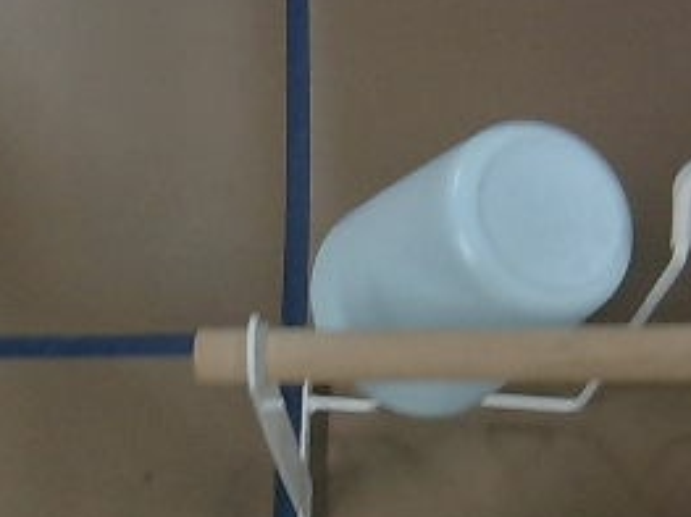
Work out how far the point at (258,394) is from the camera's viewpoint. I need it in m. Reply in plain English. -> The camera sees the point at (258,394) at a depth of 0.308 metres.
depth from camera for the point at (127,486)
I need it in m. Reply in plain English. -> Relative to the camera, the point at (127,486) sits at a depth of 0.465 metres.
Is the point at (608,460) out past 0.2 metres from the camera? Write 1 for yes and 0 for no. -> 1
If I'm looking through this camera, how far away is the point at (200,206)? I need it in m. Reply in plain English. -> The point at (200,206) is at a depth of 0.516 metres.
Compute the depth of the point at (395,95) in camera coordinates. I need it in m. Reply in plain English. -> The point at (395,95) lies at roughly 0.533 metres from the camera.
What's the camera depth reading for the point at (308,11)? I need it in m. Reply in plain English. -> The point at (308,11) sits 0.555 metres from the camera.
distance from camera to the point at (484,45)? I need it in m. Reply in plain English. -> The z-distance from the camera to the point at (484,45) is 0.541 metres.
